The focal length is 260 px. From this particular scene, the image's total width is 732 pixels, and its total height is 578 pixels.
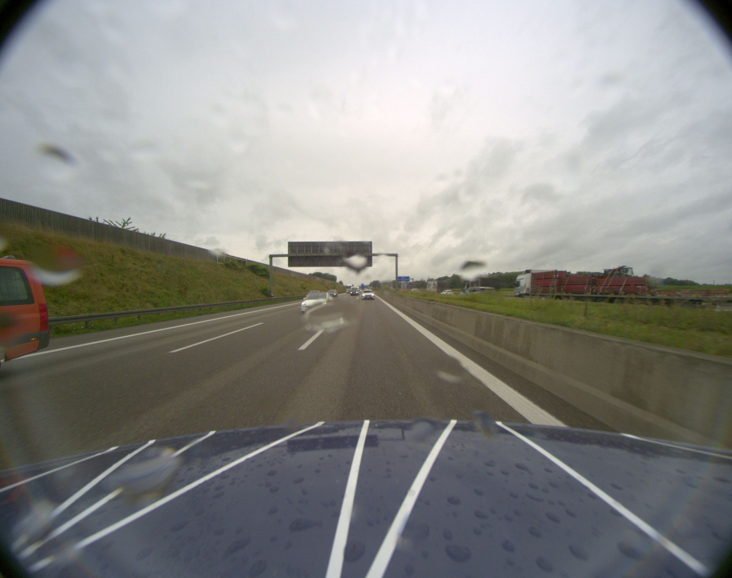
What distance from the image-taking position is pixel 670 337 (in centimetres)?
386

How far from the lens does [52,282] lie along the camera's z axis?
5722 mm

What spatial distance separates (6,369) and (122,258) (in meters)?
24.5

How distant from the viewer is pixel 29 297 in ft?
18.2

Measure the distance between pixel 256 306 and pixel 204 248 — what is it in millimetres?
19283

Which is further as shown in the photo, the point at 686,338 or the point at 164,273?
the point at 164,273

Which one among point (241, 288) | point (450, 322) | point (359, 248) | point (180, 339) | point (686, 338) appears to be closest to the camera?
point (686, 338)

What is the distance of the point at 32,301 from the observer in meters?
5.53

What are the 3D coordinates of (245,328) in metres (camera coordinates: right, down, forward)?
(-5.52, 1.68, 11.67)

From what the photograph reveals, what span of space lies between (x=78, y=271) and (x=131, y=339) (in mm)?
14241

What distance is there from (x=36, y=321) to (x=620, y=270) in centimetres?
2760

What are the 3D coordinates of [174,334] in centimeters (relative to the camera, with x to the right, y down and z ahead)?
(-819, 179, 1090)

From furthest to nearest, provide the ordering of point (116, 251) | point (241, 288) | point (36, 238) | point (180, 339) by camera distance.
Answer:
point (241, 288)
point (116, 251)
point (36, 238)
point (180, 339)

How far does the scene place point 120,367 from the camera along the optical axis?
20.0 ft

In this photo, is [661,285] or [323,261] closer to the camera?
[661,285]

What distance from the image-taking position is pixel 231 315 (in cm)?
1888

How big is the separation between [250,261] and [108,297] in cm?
3869

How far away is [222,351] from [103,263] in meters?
22.3

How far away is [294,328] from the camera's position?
11.3 meters

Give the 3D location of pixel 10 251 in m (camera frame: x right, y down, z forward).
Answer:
(-21.58, -2.44, 15.53)

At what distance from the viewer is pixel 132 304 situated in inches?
720

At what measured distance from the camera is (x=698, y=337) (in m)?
3.79

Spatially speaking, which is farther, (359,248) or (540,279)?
(359,248)
